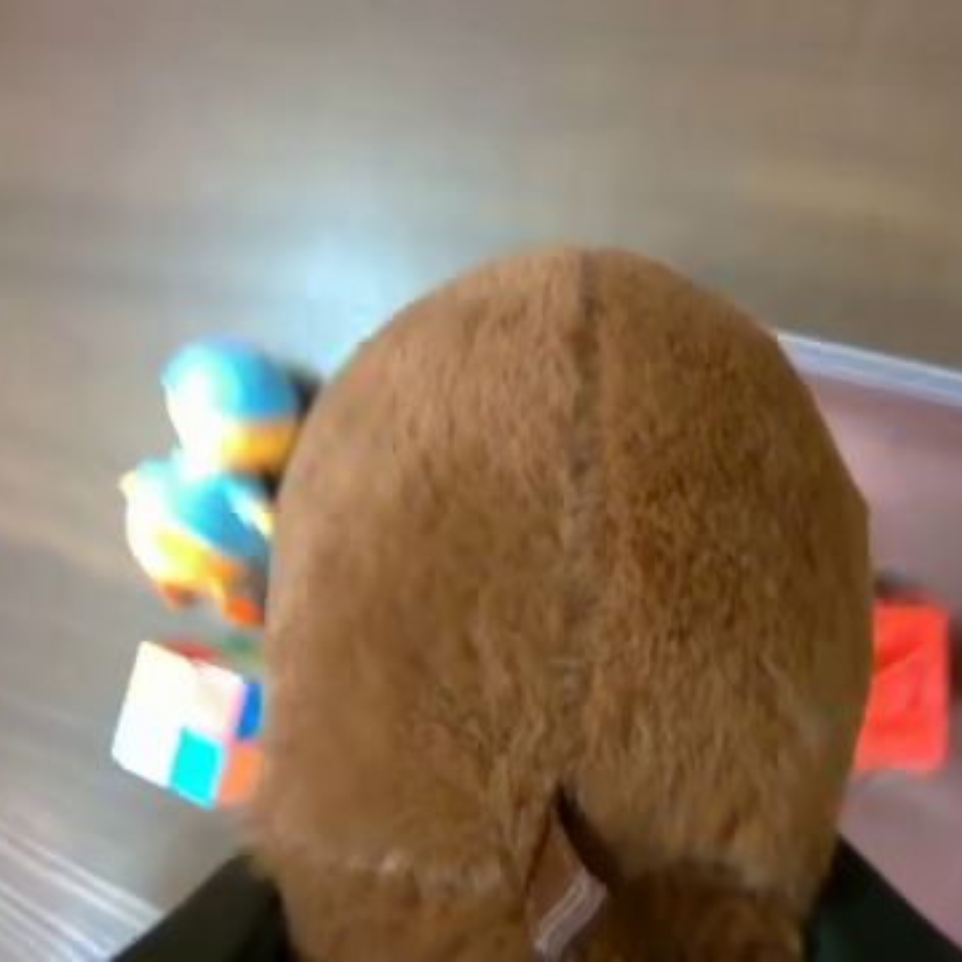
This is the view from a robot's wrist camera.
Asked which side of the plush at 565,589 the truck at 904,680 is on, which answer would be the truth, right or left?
Right

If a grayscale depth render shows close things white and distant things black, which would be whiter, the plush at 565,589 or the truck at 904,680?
The plush

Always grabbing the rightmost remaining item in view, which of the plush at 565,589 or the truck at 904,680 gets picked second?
The plush

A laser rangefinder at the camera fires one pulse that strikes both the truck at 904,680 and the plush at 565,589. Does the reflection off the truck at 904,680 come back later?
Yes

